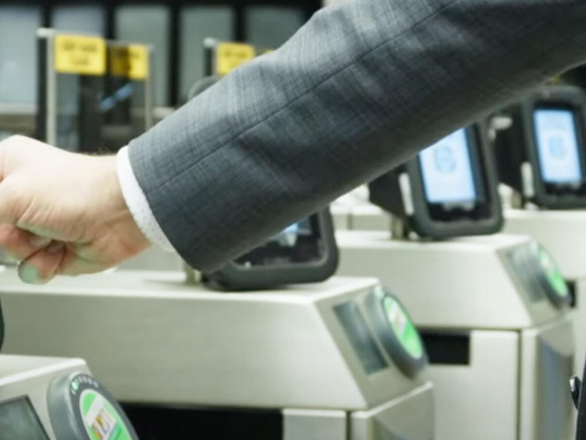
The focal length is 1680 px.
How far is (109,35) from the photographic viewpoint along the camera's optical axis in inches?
443

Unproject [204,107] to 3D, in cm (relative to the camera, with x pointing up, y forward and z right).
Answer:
(8, 124, -7)

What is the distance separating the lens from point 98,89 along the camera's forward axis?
15.0 ft

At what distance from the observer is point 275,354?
1.74m

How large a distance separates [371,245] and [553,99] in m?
1.20

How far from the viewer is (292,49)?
1.23 m

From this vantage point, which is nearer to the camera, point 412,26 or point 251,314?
point 412,26

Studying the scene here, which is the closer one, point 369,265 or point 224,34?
point 369,265

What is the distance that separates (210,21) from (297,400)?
379 inches

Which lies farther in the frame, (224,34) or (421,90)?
(224,34)

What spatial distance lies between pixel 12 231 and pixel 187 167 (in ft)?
0.44

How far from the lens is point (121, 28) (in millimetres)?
11242

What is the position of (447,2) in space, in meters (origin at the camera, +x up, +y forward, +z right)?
(0.15, 1.16, 0.11)

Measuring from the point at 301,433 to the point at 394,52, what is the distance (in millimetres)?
638

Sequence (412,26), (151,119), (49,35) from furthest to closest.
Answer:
(151,119) > (49,35) > (412,26)

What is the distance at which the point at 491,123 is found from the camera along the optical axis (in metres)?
4.10

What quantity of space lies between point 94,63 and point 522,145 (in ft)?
2.93

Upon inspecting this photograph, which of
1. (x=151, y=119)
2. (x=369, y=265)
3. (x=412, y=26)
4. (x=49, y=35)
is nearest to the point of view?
(x=412, y=26)

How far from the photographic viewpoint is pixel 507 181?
351cm

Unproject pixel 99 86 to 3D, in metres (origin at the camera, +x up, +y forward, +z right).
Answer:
(0.37, 4.68, -0.54)

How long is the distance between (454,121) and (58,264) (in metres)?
0.32

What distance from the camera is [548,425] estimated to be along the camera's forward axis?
8.20ft

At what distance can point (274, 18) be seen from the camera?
11.1 meters
